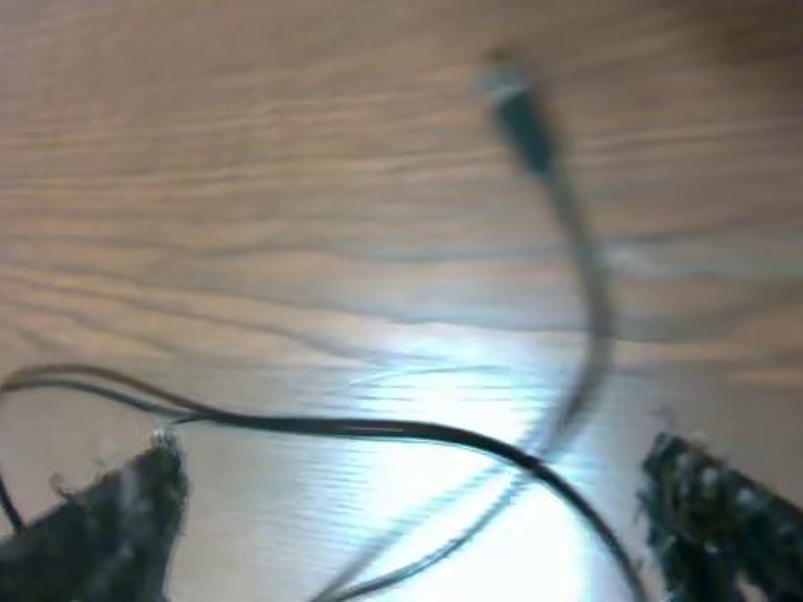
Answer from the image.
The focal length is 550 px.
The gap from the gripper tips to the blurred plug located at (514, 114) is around six inches.
